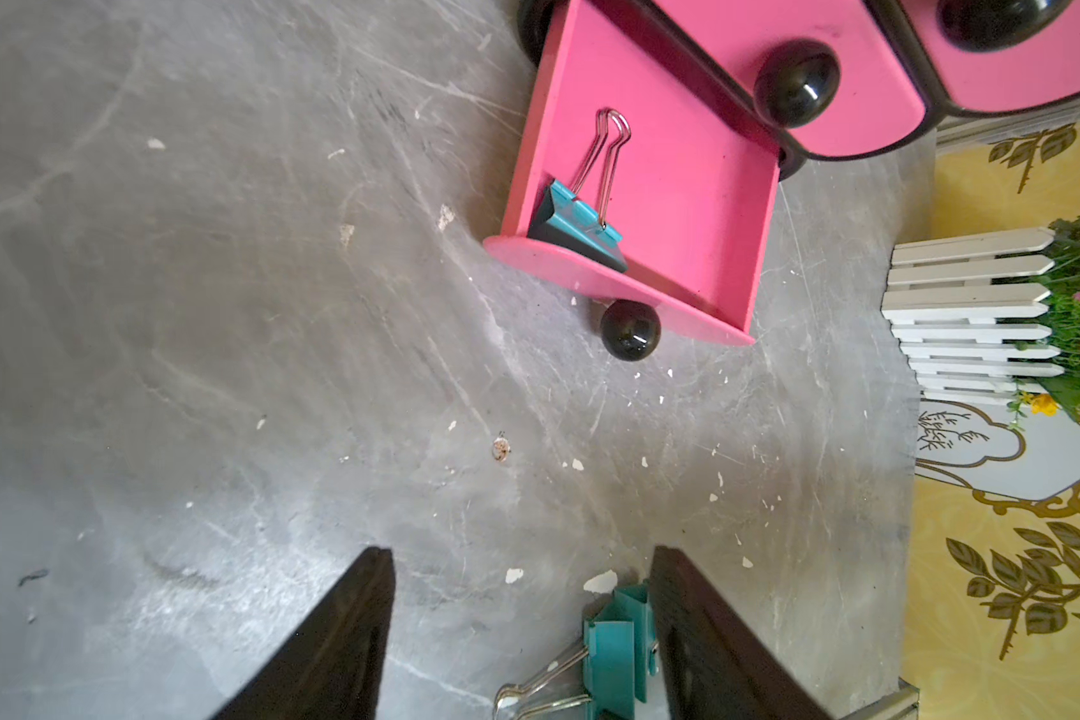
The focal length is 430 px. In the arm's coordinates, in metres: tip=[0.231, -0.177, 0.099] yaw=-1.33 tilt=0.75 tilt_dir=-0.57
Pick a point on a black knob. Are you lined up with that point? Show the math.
Black knob: pixel (629, 319)
Spot straight below the gripper: (383, 467)
Offset right in the image ~ 0.110 m
Offset up in the image ~ 0.057 m
Image right, in the arm's axes = (cos(yaw), sin(yaw)) = (cos(-1.33), sin(-1.33)) = (0.238, -0.971)
Image up, in the arm's axes = (-sin(yaw), cos(yaw)) = (0.971, 0.238)
Move = offset right * image right + offset up * image up = 0.110 * (0.238, -0.971) + 0.057 * (0.971, 0.238) = (0.082, -0.093) m
New position = tip + move = (0.231, -0.177) + (0.082, -0.093) = (0.313, -0.270) m
Length of the move = sqrt(0.082**2 + (-0.093)**2) = 0.124 m
Lined up (within 0.02 m)? 0.124 >= 0.02, so no
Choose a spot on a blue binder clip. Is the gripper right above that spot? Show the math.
Blue binder clip: pixel (565, 223)
Spot straight below the gripper: (383, 467)
Offset right in the image ~ 0.075 m
Offset up in the image ~ 0.098 m
Image right, in the arm's axes = (cos(yaw), sin(yaw)) = (cos(-1.33), sin(-1.33)) = (0.238, -0.971)
Image up, in the arm's axes = (-sin(yaw), cos(yaw)) = (0.971, 0.238)
Move = offset right * image right + offset up * image up = 0.075 * (0.238, -0.971) + 0.098 * (0.971, 0.238) = (0.113, -0.050) m
New position = tip + move = (0.231, -0.177) + (0.113, -0.050) = (0.344, -0.227) m
Length of the move = sqrt(0.113**2 + (-0.050)**2) = 0.124 m
Lined up (within 0.02 m)? 0.124 >= 0.02, so no
